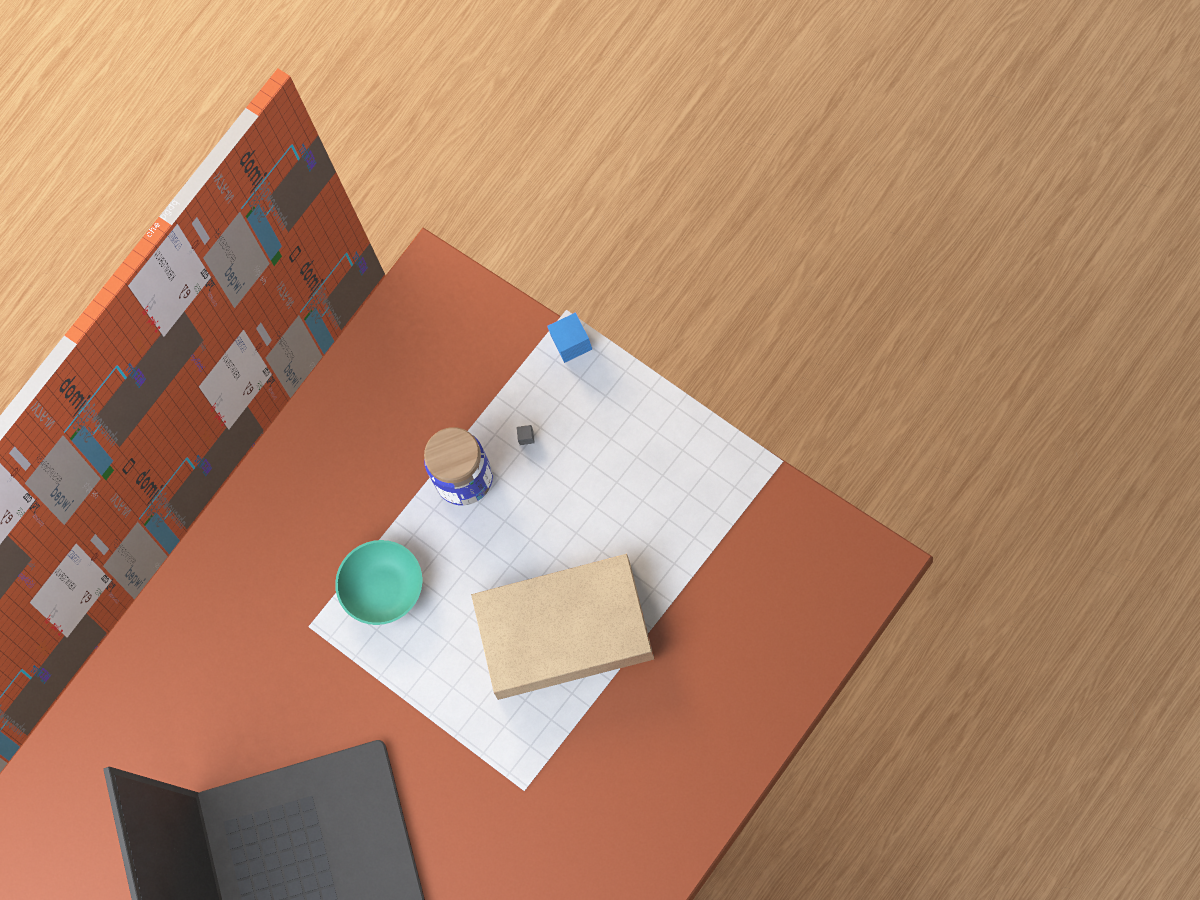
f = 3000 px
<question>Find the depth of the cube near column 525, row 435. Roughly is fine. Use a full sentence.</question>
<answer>The depth of the cube near column 525, row 435 is 3.7 meters.</answer>
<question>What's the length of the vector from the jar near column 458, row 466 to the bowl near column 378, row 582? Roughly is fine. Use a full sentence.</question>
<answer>The bowl near column 378, row 582 lies at a distance from the jar near column 458, row 466 of about 0.2 meters.</answer>
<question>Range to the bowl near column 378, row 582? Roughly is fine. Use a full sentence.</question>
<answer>The distance from the camera to the bowl near column 378, row 582 is 3.7 meters.</answer>
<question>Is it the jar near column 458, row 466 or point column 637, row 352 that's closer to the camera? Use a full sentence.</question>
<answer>Looking at the jar near column 458, row 466 and point column 637, row 352, the camera sits closer to the jar near column 458, row 466.</answer>
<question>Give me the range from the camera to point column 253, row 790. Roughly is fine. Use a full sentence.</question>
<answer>From where the picture was taken, point column 253, row 790 is about 3.6 meters away.</answer>
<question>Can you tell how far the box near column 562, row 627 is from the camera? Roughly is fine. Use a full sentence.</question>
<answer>The box near column 562, row 627 appears at a camera distance of 3.6 meters.</answer>
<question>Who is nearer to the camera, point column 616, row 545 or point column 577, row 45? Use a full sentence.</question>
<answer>For point column 616, row 545 versus point column 577, row 45, closer to the camera is point column 616, row 545.</answer>
